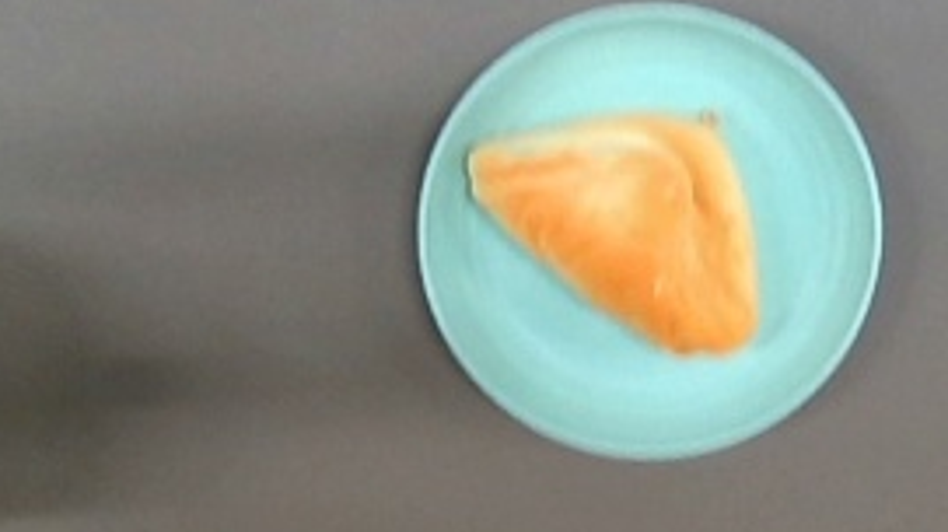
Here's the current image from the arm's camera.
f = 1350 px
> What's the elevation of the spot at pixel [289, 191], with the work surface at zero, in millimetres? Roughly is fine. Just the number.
0
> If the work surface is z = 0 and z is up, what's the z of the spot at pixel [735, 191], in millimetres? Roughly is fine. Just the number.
25
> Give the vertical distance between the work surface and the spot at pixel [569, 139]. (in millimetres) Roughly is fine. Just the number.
24
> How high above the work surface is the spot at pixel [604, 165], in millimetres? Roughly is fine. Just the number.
38
